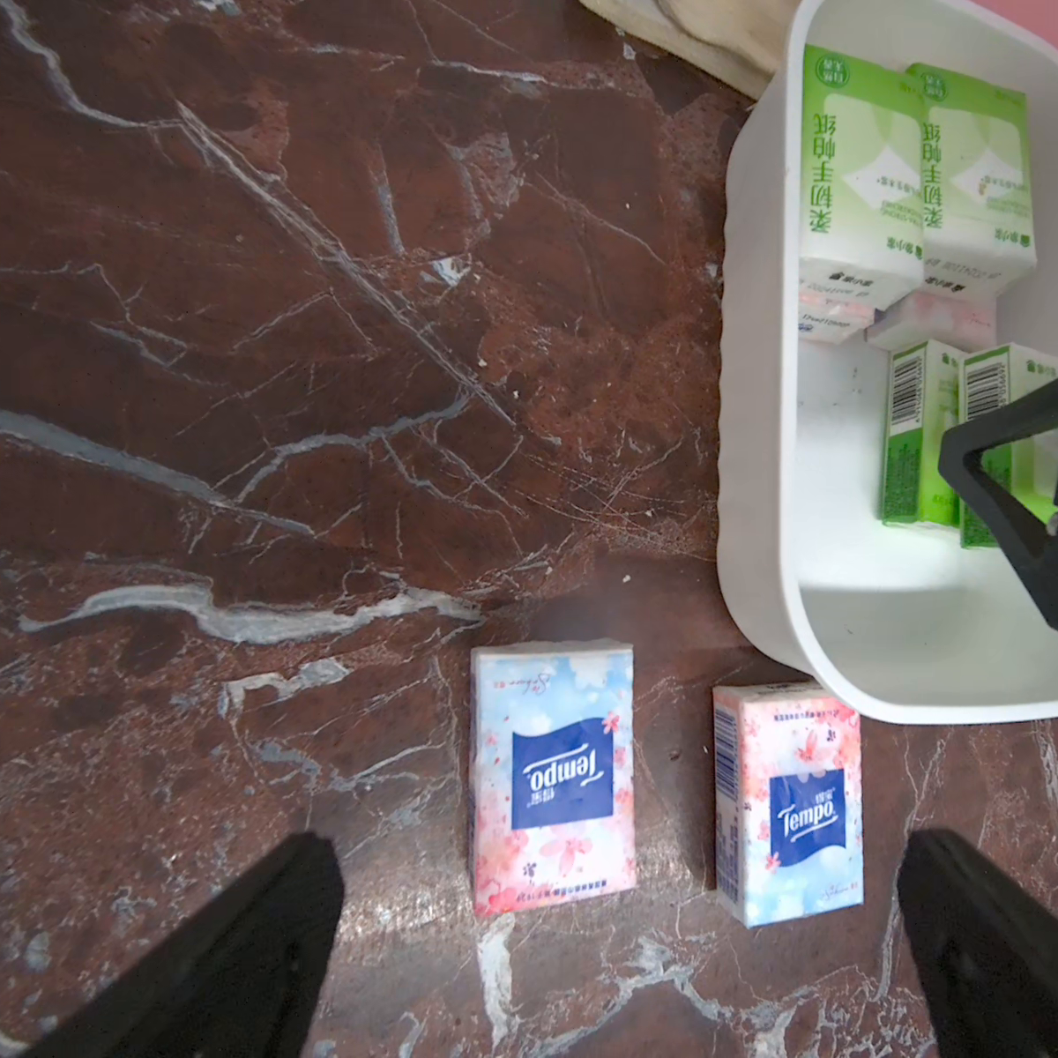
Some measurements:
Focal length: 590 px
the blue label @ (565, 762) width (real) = 31 mm.
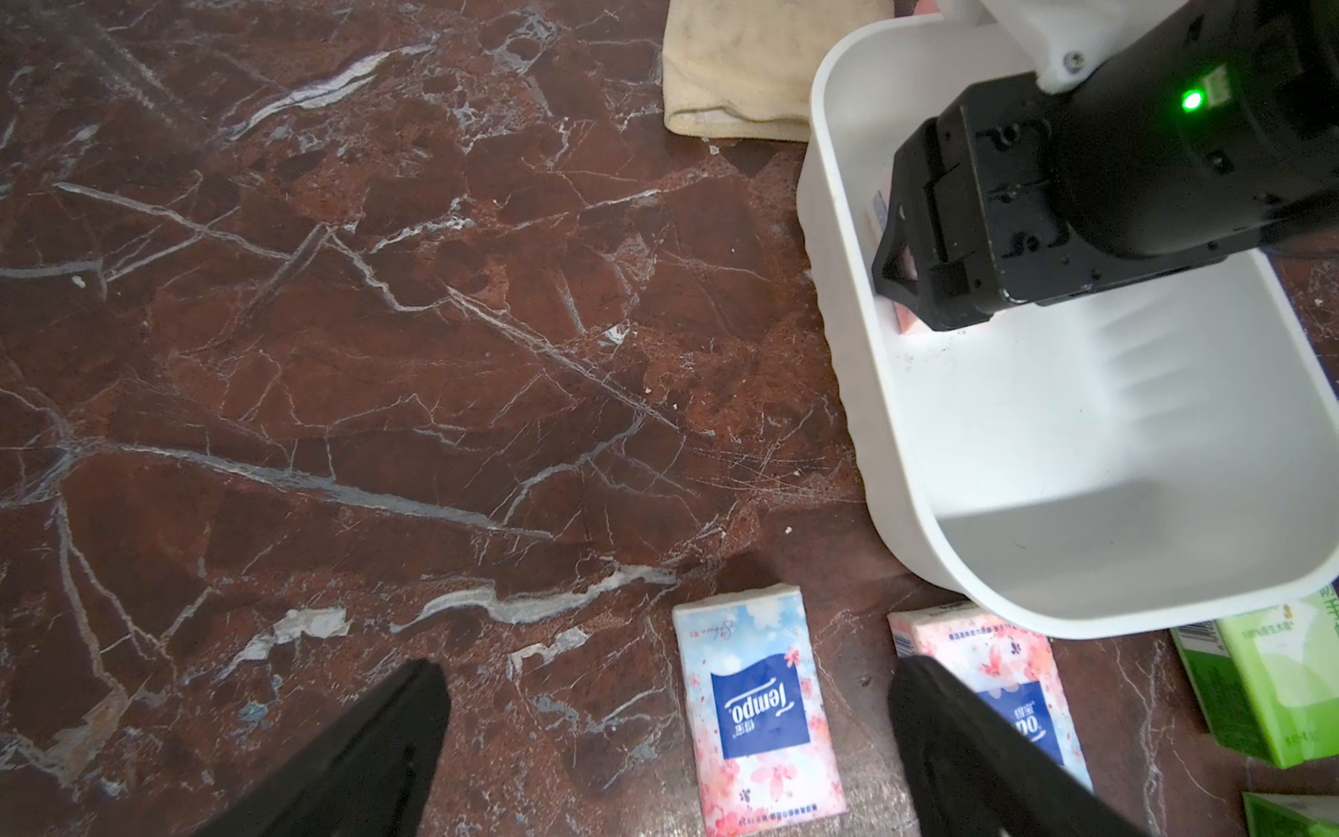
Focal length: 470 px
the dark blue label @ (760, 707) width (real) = 31 mm.
